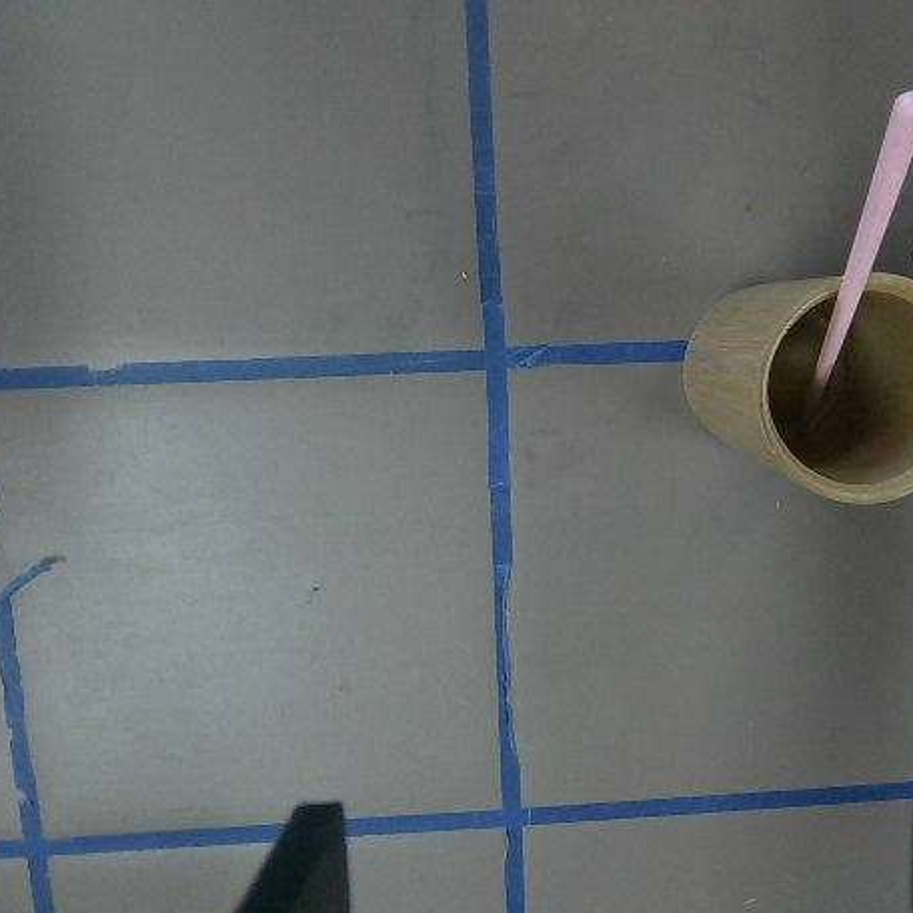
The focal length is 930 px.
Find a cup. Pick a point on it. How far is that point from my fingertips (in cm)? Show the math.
Where the fingertips would meet: at (623, 815), depth ~ 16.0 cm
Cup: at (895, 419), depth ~ 38.4 cm
Forward = object depth - fingertip depth = 38.4 - 16.0 = 22.4 cm
Right of the fingertips ~ 12.9 cm
Down from the fingertips ~ -8.3 cm
Distance = sqrt(forward**2 + right**2 + down**2) = sqrt(22.4**2 + 12.9**2 + (-8.3)**2) = 27.1 cm
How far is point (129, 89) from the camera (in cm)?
41.7
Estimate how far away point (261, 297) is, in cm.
43.6
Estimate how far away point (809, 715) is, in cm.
49.2
